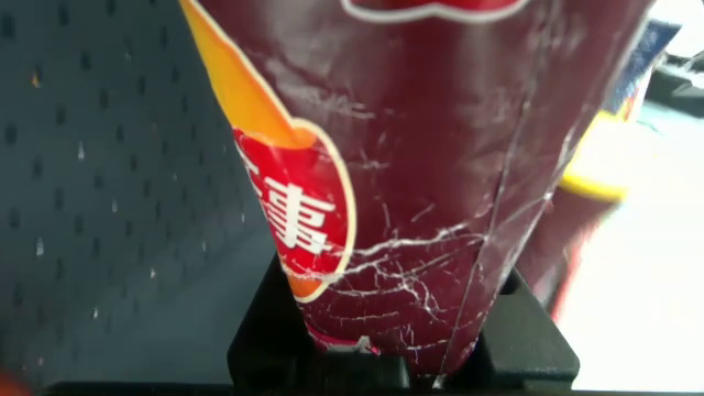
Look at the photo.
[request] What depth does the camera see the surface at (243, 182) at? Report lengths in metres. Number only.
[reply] 0.357
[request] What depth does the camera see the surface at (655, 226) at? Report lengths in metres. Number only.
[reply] 0.465
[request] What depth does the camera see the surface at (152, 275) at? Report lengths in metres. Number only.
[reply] 0.312
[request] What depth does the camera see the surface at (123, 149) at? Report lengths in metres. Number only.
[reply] 0.245
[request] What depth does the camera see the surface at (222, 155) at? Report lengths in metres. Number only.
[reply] 0.322
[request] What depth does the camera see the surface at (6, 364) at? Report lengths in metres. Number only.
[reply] 0.241
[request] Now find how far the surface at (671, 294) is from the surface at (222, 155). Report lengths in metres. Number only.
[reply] 0.481
